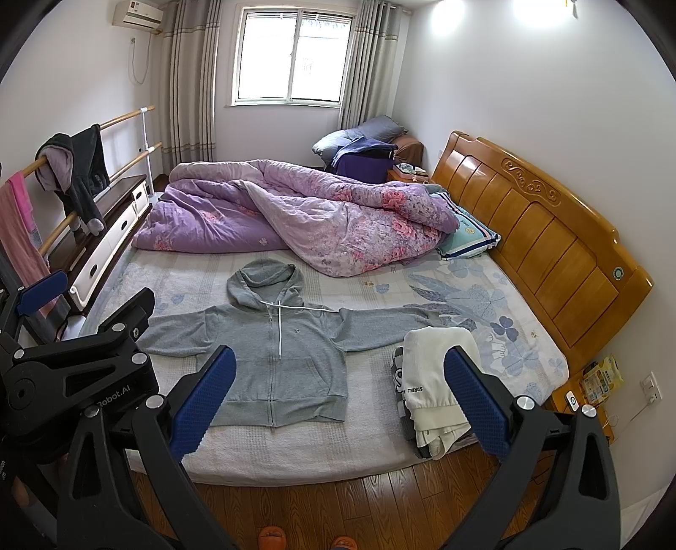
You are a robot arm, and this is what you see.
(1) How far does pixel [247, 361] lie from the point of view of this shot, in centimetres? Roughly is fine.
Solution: 73 cm
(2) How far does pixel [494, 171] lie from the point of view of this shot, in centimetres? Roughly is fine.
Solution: 133 cm
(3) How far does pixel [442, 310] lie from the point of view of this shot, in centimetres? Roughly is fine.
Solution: 101 cm
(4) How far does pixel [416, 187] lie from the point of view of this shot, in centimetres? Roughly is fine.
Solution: 121 cm
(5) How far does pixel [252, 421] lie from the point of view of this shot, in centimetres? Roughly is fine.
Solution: 59 cm
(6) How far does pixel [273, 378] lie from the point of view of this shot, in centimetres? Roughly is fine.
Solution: 71 cm
